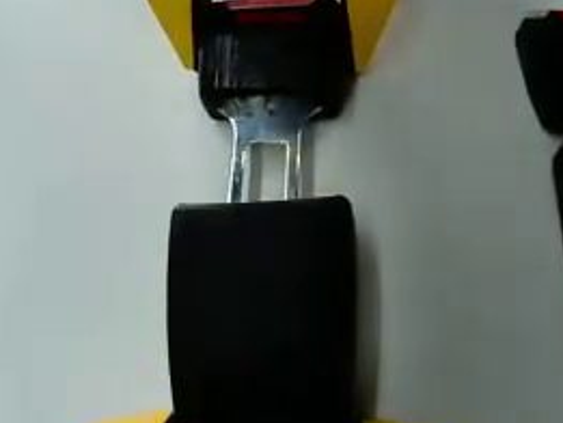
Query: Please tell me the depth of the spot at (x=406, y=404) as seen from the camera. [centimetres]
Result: That's 12.1 centimetres.
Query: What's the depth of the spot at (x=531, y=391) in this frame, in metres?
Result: 0.116 metres.
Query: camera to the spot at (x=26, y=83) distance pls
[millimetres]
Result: I'd estimate 179 millimetres.
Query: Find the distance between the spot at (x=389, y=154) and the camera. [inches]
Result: About 5.8 inches.
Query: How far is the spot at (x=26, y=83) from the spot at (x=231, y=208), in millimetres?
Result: Best guess: 137 millimetres.
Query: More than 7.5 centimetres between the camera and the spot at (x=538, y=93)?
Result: Yes
